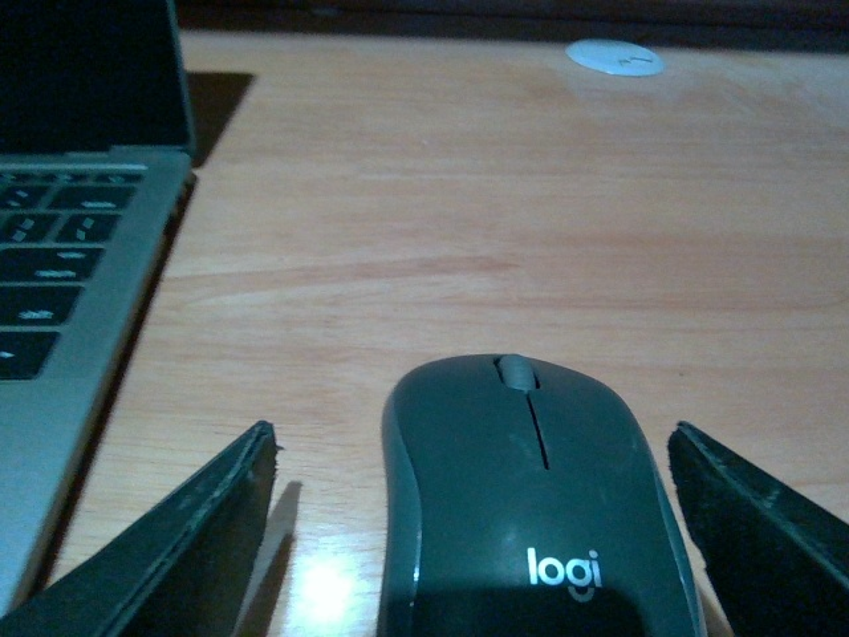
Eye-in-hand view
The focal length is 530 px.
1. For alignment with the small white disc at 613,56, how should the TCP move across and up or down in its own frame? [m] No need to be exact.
Right by 0.13 m, then up by 0.05 m.
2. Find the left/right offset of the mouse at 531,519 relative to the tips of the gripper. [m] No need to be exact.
Right by 0.01 m.
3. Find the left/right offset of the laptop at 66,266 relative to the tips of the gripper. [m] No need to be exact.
Left by 0.12 m.
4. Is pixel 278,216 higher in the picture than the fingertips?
Yes.
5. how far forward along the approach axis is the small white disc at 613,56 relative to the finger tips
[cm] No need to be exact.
35 cm.
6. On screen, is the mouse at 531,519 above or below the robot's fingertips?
Below.
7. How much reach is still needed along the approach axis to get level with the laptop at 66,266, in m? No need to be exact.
0.08 m.
